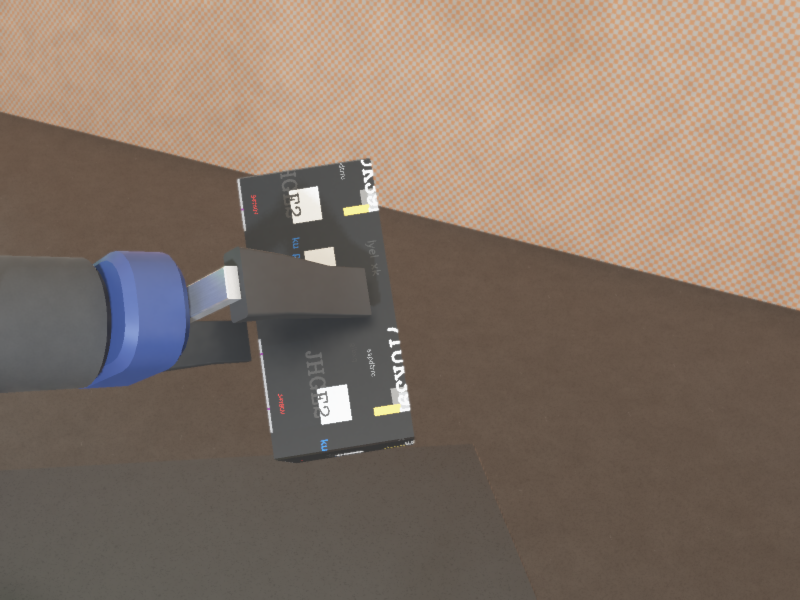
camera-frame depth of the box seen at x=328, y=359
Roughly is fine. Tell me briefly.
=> Somewhere near 425 mm.
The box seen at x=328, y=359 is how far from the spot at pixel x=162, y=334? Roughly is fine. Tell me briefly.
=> Approximately 82 mm.
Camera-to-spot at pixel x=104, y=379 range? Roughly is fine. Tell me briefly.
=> About 385 mm from the camera.
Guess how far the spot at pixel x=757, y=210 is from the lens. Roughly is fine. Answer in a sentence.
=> The depth is 2660 mm.
